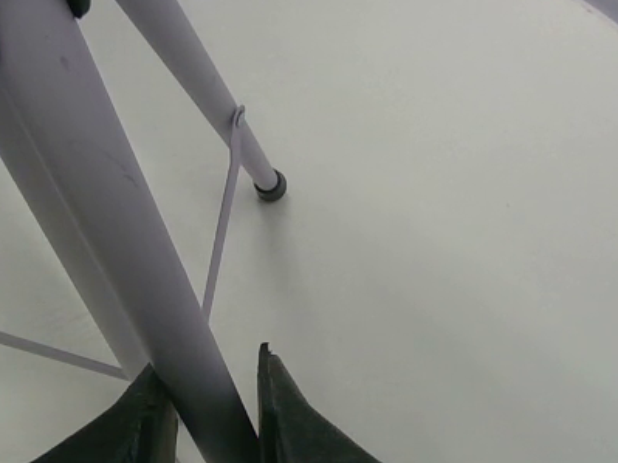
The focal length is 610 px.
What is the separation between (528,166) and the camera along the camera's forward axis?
42.6cm

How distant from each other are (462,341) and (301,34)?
0.269m

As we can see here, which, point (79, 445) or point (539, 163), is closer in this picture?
point (79, 445)

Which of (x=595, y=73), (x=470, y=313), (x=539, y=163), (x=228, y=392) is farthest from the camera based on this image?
(x=595, y=73)

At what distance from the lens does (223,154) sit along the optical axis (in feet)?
1.364

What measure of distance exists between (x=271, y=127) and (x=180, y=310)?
334 millimetres

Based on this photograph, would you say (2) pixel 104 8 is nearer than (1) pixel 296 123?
No

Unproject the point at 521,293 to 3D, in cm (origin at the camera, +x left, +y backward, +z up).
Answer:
(-12.5, -37.2, -3.7)

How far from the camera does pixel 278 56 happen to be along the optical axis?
472mm

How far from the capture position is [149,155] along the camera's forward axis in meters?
0.413

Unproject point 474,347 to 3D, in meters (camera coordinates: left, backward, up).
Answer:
(-0.093, -0.351, -0.066)

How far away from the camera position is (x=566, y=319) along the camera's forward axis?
1.196ft

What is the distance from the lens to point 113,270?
0.338 feet

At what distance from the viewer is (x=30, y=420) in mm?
310

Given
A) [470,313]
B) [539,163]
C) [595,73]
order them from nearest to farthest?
[470,313] → [539,163] → [595,73]

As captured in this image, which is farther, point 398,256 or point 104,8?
point 104,8

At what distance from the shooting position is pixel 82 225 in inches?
3.88

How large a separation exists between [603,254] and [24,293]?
1.162ft

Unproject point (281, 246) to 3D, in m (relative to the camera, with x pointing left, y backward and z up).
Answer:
(0.018, -0.380, -0.010)

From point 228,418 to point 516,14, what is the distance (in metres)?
0.473

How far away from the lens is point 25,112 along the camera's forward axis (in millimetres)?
89

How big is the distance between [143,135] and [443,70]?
0.225 m
